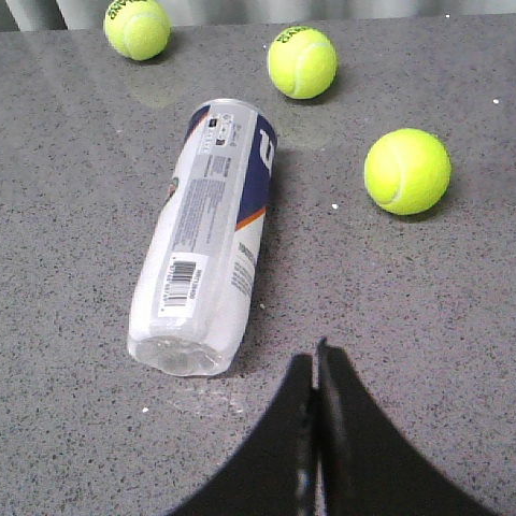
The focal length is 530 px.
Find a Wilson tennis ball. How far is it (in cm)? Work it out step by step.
Position in the image: (137, 26)
Edge pixels: (104, 30), (170, 30)
Apparent span = 170 - 104 = 66 px
Actual span ≈ 6.8 cm
Depth = focal length * actual span / apparent span = 530 * 6.8 / 66 = 54.6 cm
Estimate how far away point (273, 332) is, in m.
0.37
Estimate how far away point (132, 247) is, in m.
0.43
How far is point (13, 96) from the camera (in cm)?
58.3
